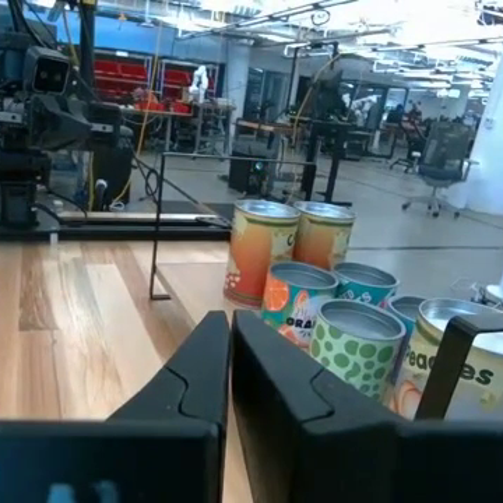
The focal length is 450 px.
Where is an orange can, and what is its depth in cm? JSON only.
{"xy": [266, 221], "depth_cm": 44.7}
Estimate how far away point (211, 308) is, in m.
0.456
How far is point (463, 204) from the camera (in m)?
4.842
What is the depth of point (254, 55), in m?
4.848
